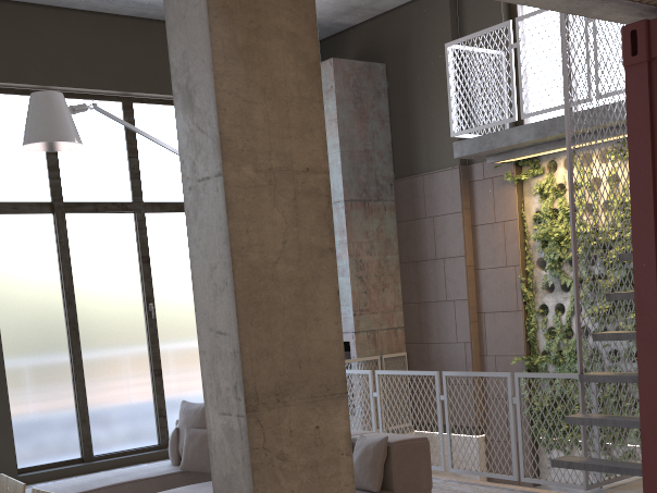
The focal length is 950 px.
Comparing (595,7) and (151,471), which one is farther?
(151,471)

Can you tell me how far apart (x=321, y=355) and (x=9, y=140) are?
774 cm

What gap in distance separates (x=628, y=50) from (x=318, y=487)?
11.0ft

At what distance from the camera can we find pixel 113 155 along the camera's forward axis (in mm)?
11544

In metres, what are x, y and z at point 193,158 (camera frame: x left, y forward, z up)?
(0.55, 4.04, 0.35)

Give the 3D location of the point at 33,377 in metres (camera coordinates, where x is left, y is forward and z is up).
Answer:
(3.28, 10.66, -1.45)

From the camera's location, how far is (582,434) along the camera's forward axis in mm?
7055

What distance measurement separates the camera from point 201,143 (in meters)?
3.98

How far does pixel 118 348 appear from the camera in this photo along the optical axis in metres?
11.3

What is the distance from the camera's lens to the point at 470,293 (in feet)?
36.5

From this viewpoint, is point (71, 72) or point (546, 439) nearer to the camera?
point (546, 439)

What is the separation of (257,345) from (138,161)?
8.17 m

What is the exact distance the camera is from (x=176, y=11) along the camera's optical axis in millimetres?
4084

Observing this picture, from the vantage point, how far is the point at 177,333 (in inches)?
464

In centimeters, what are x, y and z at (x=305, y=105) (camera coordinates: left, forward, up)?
(9, 414, 57)

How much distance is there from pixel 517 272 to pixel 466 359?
124cm

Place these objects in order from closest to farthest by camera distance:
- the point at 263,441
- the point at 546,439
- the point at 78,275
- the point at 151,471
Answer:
the point at 263,441, the point at 151,471, the point at 546,439, the point at 78,275

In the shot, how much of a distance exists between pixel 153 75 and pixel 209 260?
8159mm

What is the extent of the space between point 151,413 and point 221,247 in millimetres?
7996

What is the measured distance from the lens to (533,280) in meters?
10.6

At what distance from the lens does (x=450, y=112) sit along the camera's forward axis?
33.5ft

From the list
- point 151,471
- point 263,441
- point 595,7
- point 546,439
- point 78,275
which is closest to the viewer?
point 263,441

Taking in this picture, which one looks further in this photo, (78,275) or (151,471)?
(78,275)
